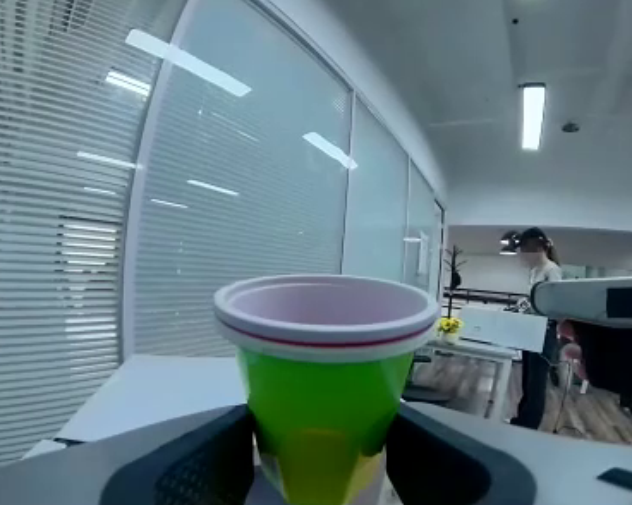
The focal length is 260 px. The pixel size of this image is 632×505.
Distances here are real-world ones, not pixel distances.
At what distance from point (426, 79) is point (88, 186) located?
3671mm

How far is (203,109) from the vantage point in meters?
0.864

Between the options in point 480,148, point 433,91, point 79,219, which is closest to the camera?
point 79,219

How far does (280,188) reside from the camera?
1.192 m

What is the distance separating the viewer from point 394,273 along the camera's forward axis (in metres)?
2.362

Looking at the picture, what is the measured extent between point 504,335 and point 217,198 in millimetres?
2099

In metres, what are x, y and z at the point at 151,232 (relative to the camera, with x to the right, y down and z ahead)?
(-0.517, -0.071, 0.743)

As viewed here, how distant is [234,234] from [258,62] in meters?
0.807

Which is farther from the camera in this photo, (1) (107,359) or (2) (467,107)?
(2) (467,107)

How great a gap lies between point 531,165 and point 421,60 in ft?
9.148

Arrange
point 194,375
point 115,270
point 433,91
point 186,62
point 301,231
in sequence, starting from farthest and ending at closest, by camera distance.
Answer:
point 433,91 → point 301,231 → point 186,62 → point 115,270 → point 194,375

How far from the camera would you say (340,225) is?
1.603 m

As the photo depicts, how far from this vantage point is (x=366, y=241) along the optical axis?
6.185 feet

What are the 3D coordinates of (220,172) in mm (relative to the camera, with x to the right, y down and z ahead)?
(-360, -308, 941)

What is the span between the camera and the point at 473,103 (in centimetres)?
302.2

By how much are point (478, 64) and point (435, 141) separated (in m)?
1.312

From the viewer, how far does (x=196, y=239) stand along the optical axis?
0.869 metres

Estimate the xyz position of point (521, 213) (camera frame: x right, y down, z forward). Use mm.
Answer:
(3509, -738, 3768)

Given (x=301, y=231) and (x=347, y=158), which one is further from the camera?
(x=347, y=158)

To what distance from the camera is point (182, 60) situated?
30.68 inches

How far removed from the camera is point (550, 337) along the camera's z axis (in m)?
1.491

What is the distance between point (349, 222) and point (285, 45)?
1.091m

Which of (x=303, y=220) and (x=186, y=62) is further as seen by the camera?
(x=303, y=220)
